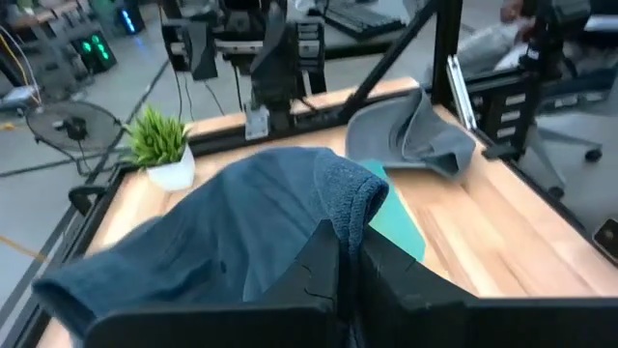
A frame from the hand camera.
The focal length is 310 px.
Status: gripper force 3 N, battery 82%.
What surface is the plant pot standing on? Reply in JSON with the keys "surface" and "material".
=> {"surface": "tabletop", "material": "light wood"}
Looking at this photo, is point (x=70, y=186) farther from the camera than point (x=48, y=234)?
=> Yes.
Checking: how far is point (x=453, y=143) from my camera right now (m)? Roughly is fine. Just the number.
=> 0.5
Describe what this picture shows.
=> A black gripper holds up a piece of blue cloth in a workspace, with a small potted plant, a grey cloth and robotic equipment beyond it.
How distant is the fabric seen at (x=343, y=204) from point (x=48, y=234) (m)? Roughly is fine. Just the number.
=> 2.5
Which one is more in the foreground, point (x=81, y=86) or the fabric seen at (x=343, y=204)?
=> fabric seen at (x=343, y=204)
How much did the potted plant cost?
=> Can't tell from the photo.
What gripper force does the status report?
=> 3 N
